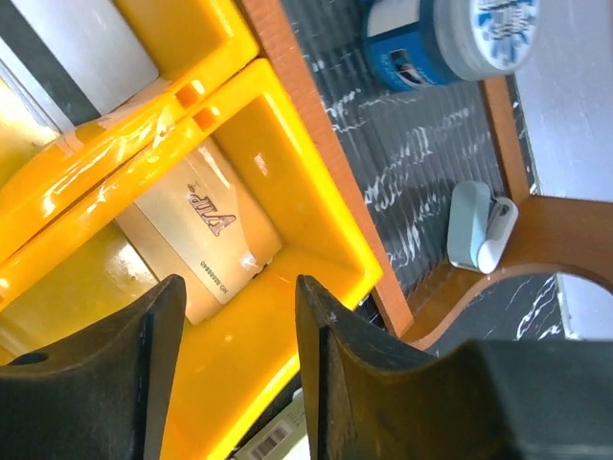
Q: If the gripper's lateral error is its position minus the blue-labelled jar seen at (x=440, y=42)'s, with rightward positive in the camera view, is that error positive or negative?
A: negative
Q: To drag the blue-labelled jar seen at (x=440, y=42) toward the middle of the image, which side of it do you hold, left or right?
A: left
